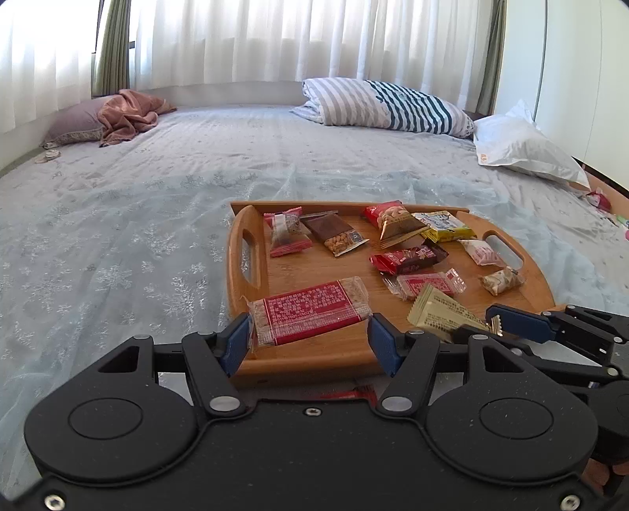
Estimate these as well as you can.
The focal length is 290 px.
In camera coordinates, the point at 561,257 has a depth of 0.38m.
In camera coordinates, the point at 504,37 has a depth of 1.22m.
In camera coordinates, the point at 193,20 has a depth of 1.13m.
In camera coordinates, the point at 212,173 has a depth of 0.45m.
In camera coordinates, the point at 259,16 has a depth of 1.21m.
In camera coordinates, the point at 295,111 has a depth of 1.30m.
